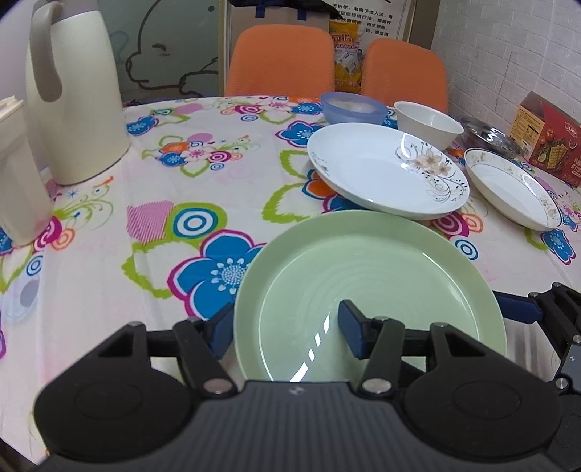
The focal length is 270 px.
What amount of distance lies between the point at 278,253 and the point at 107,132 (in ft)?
0.916

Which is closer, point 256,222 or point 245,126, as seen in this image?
point 256,222

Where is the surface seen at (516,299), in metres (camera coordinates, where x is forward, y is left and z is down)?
(0.143, -0.153, 0.041)

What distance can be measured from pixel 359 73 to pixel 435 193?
114.7cm

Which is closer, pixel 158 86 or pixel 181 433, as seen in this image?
pixel 181 433

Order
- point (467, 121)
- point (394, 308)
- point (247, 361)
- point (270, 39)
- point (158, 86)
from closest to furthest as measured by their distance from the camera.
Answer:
point (247, 361) < point (394, 308) < point (467, 121) < point (270, 39) < point (158, 86)

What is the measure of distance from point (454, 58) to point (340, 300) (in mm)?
1358

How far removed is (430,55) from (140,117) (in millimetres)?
1014

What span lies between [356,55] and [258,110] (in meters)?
0.995

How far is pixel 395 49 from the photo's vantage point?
2.507ft

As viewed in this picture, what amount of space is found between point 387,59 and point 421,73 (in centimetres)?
14.9

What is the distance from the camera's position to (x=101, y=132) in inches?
9.61

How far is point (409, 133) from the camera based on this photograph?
35.1 cm

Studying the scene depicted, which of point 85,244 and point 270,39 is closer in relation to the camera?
point 85,244

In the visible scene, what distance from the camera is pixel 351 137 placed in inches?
12.39

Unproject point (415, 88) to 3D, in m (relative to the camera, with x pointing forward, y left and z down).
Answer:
(0.833, -0.436, -0.574)

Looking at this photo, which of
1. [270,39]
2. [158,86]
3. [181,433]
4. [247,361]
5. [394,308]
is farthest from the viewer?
[158,86]

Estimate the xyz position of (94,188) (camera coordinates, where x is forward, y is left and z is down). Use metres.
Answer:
(0.245, 0.241, -0.062)

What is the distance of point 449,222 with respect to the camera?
249 mm

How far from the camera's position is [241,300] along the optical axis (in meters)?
0.143

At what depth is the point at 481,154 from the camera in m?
0.336

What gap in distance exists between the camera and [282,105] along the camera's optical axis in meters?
0.437

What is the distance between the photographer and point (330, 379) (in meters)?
0.133
